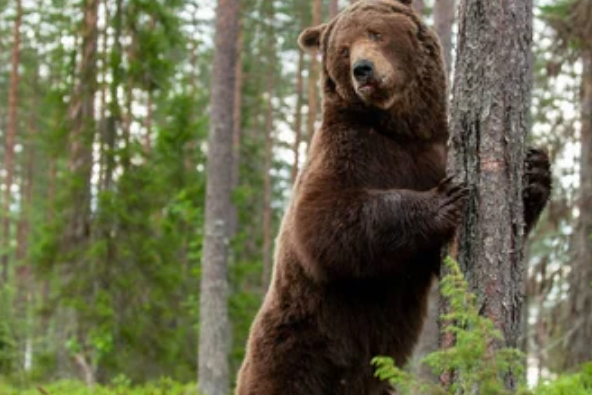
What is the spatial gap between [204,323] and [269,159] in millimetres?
15996

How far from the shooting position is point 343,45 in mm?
5490

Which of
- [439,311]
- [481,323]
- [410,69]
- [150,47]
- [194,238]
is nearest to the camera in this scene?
[481,323]

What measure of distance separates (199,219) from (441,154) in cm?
1427

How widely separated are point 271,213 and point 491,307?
92.0ft

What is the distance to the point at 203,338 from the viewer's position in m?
15.5

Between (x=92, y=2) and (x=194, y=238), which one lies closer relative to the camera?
(x=92, y=2)

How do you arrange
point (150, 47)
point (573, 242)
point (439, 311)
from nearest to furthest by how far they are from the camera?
point (439, 311) → point (573, 242) → point (150, 47)

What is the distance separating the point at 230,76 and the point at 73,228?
5.58 meters

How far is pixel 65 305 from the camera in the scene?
1824cm

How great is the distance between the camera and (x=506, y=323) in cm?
404

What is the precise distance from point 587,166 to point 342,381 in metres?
10.4

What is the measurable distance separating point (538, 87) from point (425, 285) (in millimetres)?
20699

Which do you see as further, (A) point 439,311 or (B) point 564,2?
(B) point 564,2

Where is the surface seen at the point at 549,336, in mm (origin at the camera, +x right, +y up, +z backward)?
(4968, -2721, -17327)

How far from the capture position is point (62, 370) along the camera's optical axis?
2133cm

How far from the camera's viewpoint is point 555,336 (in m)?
16.6

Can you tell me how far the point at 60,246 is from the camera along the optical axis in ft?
62.3

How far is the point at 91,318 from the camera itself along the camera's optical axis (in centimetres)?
1849

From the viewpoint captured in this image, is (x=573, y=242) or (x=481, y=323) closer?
(x=481, y=323)

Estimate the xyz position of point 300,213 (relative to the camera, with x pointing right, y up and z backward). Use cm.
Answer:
(3, -9, -497)

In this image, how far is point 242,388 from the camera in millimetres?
5466

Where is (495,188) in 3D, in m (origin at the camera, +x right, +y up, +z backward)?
(0.95, 0.04, -4.24)
